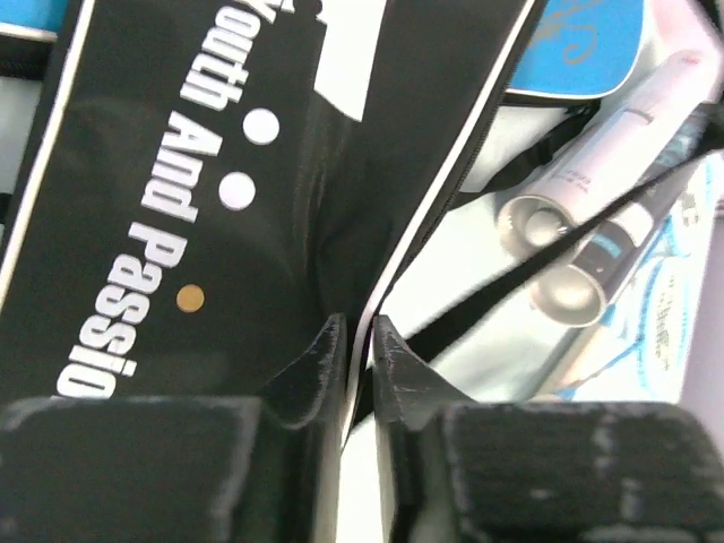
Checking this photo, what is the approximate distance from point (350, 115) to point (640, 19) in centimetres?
46.5

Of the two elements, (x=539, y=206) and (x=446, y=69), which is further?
(x=539, y=206)

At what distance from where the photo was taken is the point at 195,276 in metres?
0.155

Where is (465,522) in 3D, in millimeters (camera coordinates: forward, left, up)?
(33, -7, -19)

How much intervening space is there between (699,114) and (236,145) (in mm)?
585

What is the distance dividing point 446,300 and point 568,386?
17.0cm

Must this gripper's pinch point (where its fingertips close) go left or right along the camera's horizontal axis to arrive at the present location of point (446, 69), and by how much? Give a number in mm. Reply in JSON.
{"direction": "right", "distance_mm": 33}

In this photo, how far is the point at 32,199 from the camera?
14.3 cm

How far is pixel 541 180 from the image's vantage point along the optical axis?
13.24 inches

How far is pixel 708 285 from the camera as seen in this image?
32.09 inches

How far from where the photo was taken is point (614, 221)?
15.09 inches

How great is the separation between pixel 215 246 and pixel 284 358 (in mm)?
48

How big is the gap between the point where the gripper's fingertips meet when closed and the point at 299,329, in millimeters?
28

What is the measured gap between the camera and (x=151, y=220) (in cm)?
15.2

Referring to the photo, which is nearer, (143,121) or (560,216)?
(143,121)

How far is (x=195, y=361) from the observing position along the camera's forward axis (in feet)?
0.512

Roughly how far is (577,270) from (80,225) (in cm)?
32.8

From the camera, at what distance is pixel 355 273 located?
15.9cm

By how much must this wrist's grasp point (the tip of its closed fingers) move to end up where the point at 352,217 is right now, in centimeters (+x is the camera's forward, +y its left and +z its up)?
(1.7, 0.3, 3.9)

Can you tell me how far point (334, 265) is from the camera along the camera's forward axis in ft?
0.538

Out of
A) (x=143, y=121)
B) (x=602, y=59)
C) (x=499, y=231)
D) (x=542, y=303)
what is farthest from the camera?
(x=602, y=59)

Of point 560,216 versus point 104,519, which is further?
point 560,216

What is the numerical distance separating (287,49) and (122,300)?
10.8 centimetres

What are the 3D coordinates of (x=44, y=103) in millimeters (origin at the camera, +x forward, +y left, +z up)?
(148, 109, 58)

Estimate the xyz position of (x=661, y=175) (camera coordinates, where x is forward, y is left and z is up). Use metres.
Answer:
(0.437, -0.295, 0.099)

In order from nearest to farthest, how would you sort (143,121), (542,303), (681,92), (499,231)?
(143,121) → (499,231) → (542,303) → (681,92)

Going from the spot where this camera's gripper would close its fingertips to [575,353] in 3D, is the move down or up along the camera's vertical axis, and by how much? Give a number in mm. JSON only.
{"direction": "down", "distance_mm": 59}
